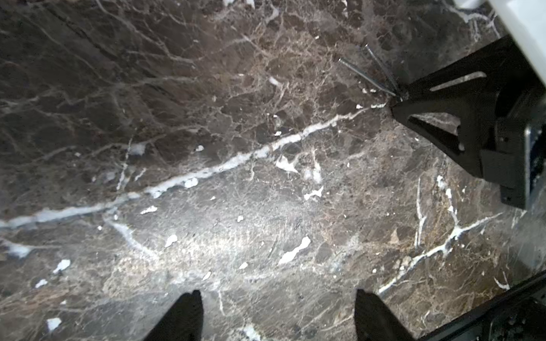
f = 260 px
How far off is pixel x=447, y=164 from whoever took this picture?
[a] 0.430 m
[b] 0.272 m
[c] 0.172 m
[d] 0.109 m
b
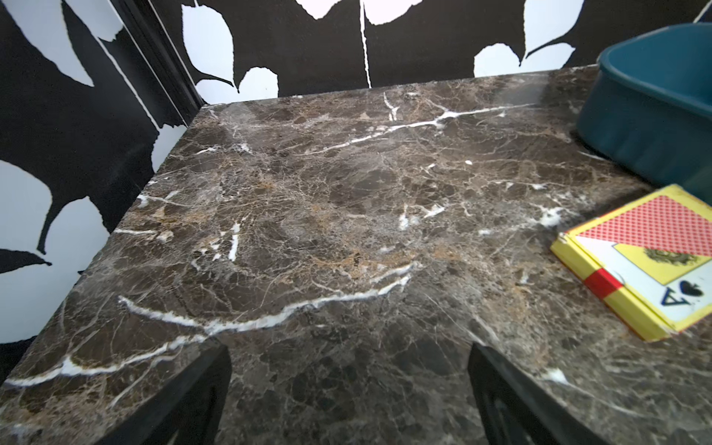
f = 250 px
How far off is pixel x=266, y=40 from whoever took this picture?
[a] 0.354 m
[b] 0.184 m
a
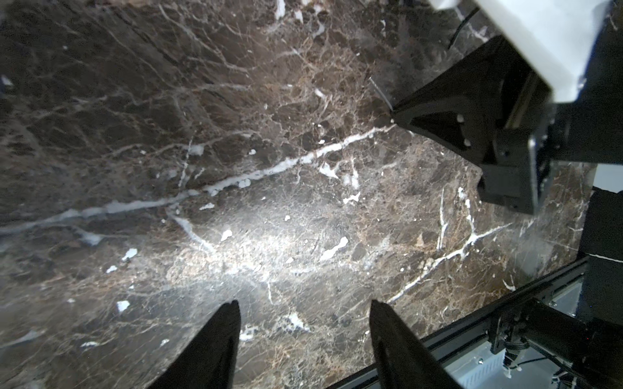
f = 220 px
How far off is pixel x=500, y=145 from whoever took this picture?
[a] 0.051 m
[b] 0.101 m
b
